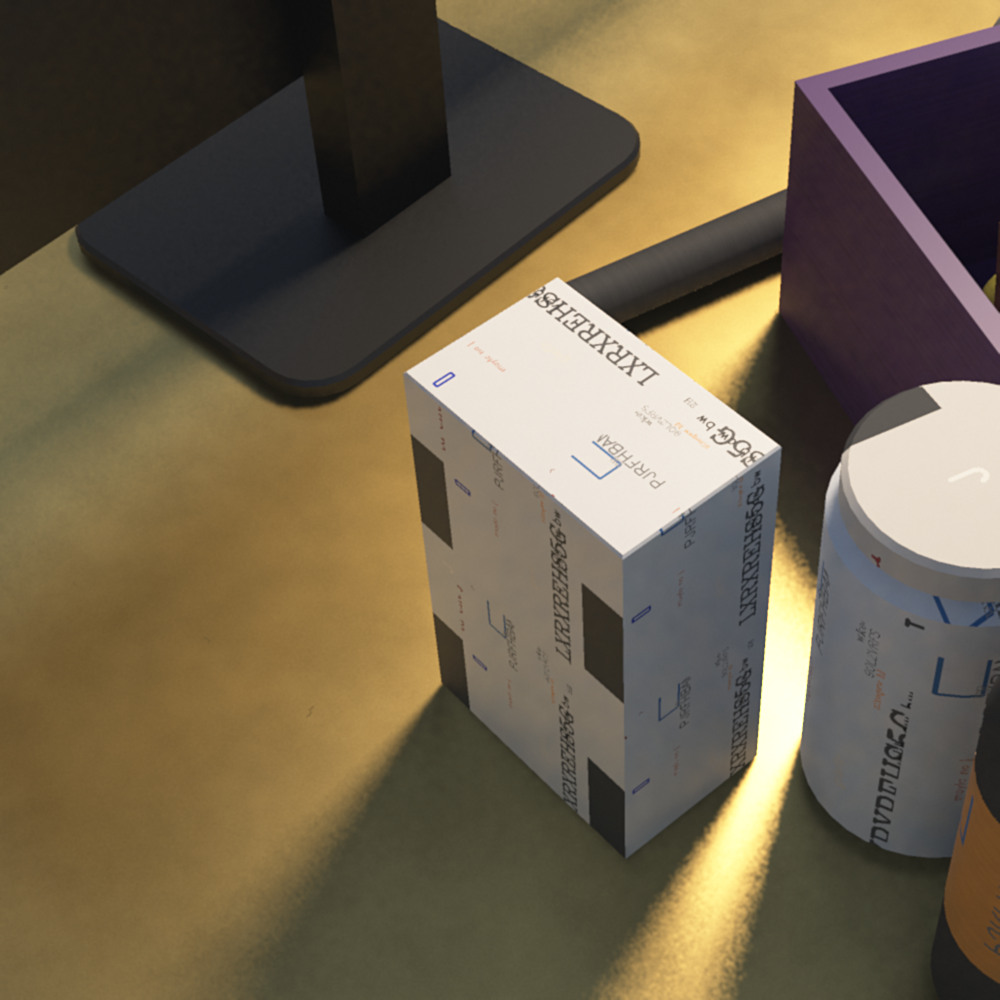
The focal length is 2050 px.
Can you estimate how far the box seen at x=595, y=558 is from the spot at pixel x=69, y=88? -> Straight line: 303 millimeters.
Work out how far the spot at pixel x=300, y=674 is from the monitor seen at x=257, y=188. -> The distance is about 265 millimeters.
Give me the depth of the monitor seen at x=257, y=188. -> Around 917 millimeters.
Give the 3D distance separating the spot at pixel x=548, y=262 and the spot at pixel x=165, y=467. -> Roughly 192 millimeters.
